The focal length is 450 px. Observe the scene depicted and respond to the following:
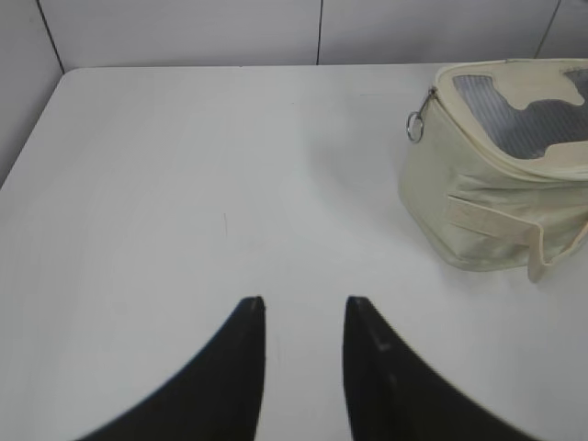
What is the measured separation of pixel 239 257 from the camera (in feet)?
1.295

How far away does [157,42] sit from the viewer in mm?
595

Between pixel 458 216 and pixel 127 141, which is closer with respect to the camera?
pixel 458 216

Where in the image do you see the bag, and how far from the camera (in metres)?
[477,183], 0.327 metres

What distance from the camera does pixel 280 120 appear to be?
542 mm

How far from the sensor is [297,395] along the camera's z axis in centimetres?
31.6

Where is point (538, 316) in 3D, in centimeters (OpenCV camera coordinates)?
(20.1, 9.0, 37.8)

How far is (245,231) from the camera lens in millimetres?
416

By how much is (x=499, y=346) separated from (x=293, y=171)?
252 mm

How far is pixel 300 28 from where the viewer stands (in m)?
0.609

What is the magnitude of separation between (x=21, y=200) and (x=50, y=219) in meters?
0.039

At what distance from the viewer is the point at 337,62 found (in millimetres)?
656

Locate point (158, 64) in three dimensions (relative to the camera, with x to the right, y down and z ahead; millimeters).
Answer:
(-188, -195, 616)

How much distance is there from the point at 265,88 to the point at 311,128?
9.9cm

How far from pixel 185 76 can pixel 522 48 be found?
497 mm

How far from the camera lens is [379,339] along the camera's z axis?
93 mm

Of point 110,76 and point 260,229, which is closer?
point 260,229

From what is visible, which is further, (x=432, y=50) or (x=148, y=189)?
(x=432, y=50)
